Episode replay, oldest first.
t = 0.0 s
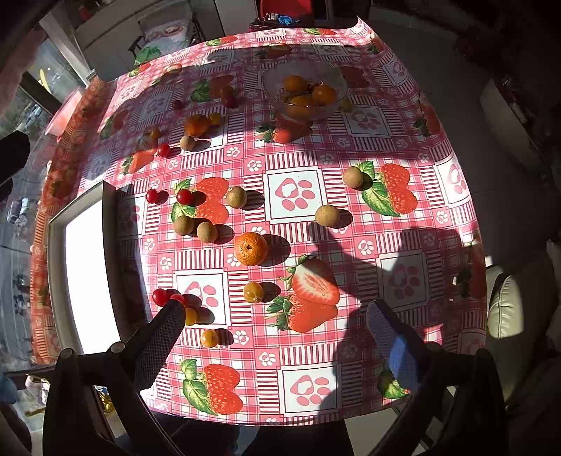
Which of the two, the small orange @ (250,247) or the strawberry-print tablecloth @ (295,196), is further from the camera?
the strawberry-print tablecloth

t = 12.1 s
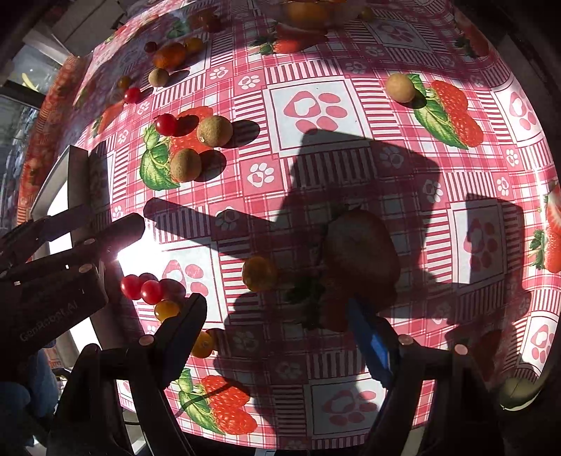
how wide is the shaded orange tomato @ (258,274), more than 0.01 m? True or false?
true

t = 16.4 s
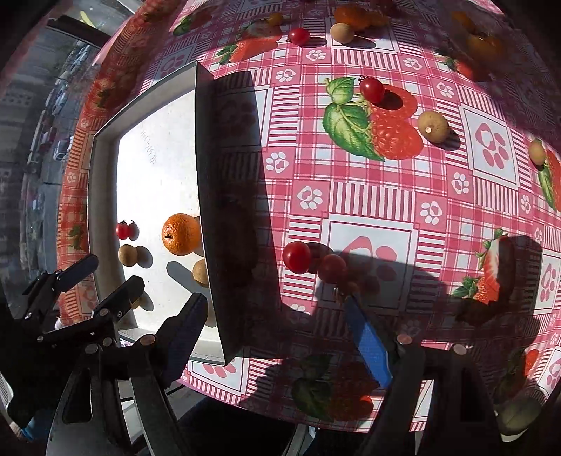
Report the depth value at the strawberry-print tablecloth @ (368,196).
0.148 m

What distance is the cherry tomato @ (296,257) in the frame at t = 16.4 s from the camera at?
0.149 m

